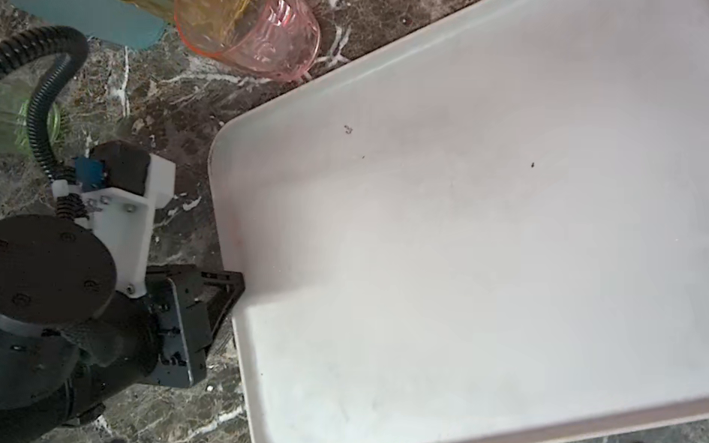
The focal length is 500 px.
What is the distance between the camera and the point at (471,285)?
34.9 centimetres.
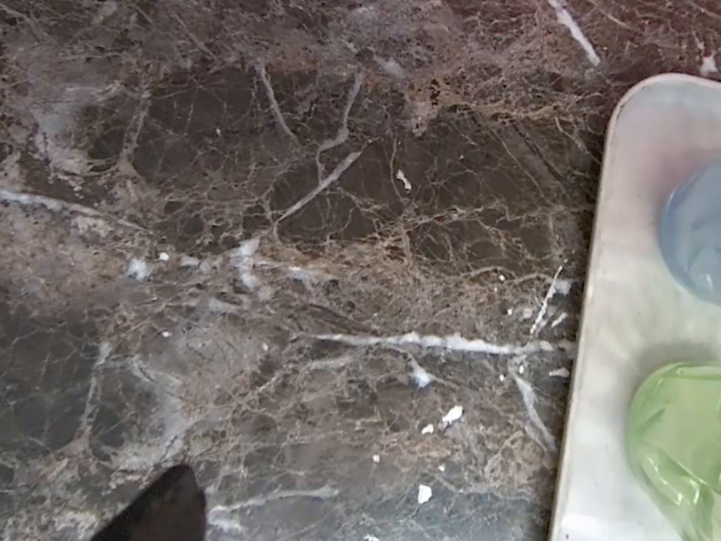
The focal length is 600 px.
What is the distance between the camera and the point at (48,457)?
27.2 centimetres.
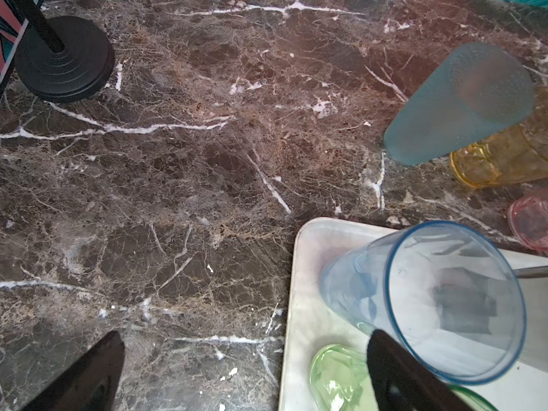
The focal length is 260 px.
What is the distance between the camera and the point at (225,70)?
33.5 centimetres.
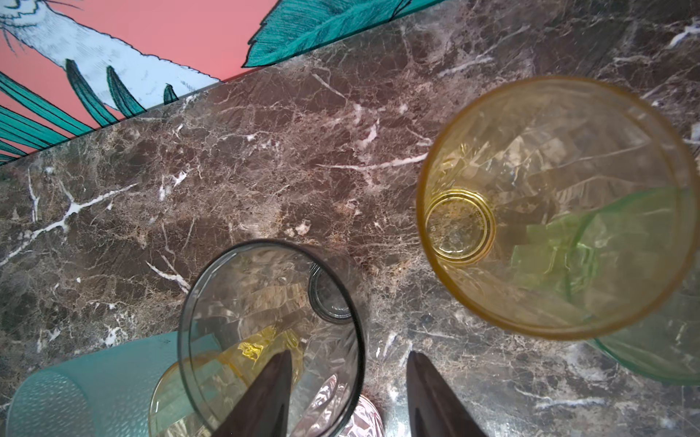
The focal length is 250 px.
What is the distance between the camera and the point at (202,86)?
29.3 centimetres.
